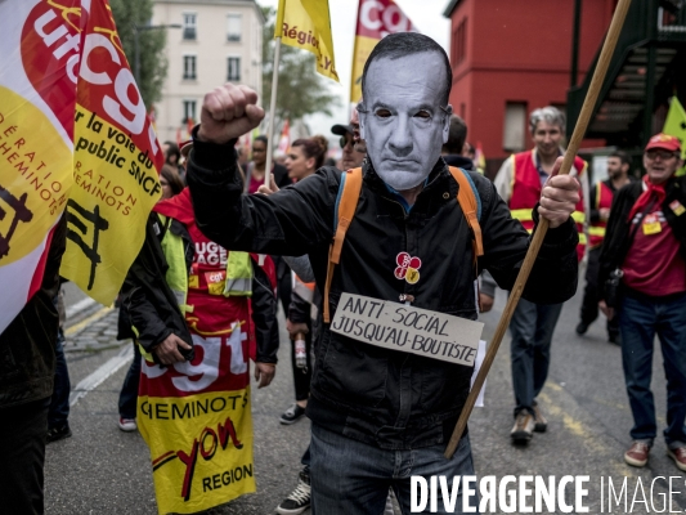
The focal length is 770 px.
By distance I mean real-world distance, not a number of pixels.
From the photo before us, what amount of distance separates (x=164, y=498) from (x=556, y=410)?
3.09m

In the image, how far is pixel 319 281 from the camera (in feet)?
7.61

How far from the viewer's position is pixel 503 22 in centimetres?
2928

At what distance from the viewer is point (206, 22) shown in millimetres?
58732

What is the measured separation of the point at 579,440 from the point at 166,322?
281 centimetres

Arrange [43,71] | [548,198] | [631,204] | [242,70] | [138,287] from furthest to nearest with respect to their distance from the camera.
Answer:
[242,70] → [631,204] → [138,287] → [43,71] → [548,198]

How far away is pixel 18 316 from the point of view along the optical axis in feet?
8.02

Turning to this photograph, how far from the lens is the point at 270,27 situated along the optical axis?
6633cm

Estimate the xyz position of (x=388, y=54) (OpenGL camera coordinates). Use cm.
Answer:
(13, 57, -214)

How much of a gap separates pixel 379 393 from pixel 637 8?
1511 cm

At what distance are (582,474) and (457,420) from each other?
2467 mm

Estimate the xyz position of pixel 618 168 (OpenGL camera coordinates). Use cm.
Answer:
(320, 104, -885)

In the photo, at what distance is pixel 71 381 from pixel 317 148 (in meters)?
2.68

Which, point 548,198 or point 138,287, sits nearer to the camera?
point 548,198

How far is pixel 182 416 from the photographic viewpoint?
3548mm

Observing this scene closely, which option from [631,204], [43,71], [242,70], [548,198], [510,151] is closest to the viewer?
[548,198]

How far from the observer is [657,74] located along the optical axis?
17028mm

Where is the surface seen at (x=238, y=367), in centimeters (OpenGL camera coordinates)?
(-50, -52, -367)

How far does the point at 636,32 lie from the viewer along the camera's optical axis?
50.3 ft

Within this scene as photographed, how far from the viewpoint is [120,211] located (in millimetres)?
2938

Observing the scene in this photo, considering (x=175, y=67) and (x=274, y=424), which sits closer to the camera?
(x=274, y=424)

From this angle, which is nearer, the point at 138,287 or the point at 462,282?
the point at 462,282

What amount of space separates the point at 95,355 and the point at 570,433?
412 cm
